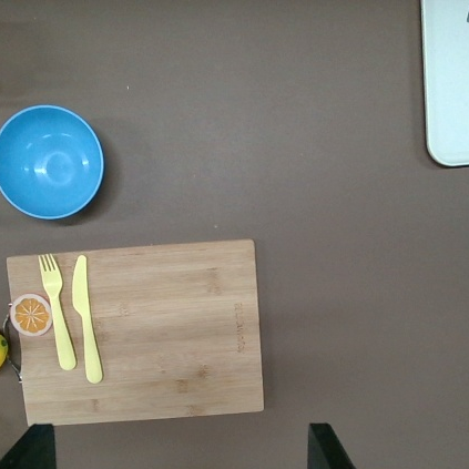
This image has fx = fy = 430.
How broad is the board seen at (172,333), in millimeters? Approx. 239 millimeters.
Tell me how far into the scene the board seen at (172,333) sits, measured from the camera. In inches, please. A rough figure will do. Approx. 23 inches.
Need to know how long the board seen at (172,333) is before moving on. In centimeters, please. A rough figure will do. Approx. 34 centimeters.
